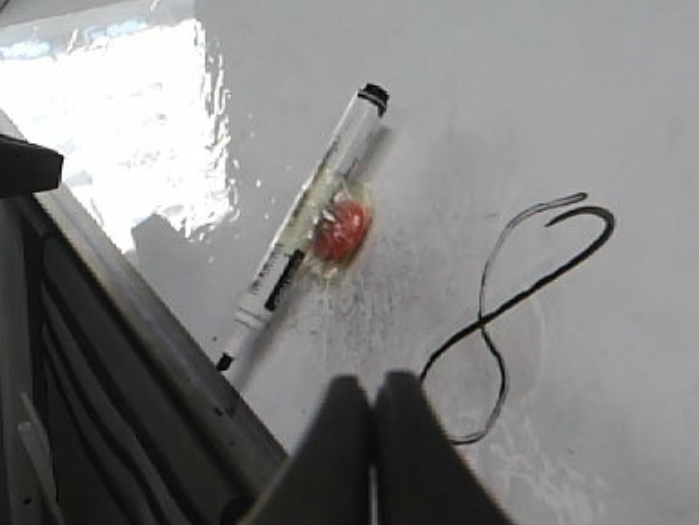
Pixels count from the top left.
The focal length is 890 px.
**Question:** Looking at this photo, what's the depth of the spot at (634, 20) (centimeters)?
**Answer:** 33.5 cm.

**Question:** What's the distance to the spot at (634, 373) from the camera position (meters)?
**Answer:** 0.275 m.

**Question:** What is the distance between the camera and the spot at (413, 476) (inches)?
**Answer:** 3.4 in.

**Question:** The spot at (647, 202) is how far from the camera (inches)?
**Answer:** 11.7 in.

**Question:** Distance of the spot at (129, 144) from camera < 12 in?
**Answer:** No.

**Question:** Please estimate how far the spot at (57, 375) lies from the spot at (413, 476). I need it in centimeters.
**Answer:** 75.5 cm.

